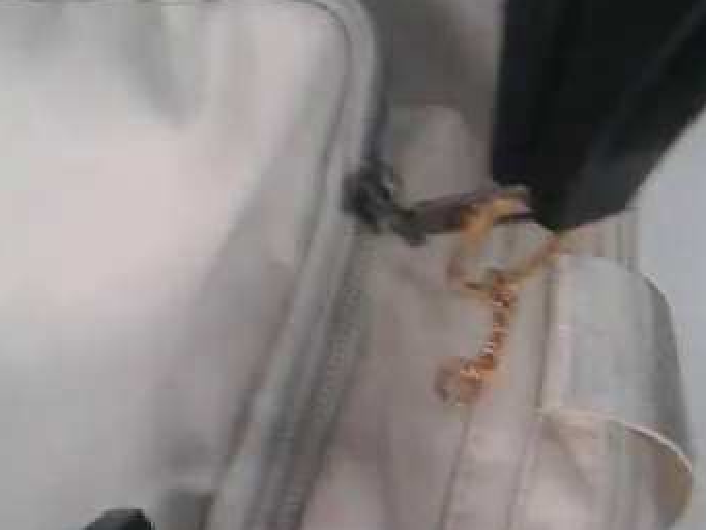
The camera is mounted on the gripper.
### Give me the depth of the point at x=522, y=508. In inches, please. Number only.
7.2

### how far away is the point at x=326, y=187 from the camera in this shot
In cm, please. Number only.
22.1

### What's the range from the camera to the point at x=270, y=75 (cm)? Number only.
23.3

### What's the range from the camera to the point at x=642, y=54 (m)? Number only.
0.098

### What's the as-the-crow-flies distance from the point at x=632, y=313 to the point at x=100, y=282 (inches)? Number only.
4.7

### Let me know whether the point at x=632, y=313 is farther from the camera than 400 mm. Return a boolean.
False

